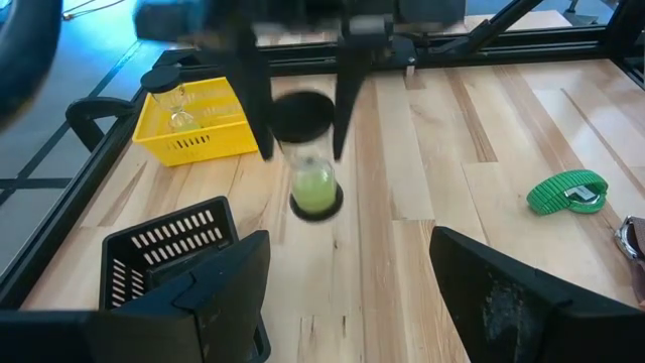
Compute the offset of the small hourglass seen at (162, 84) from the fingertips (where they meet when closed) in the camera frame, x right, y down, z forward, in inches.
[-7.6, -5.2, 10.2]
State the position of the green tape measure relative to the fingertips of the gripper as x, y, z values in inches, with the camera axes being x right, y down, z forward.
[9.6, -0.5, 8.8]
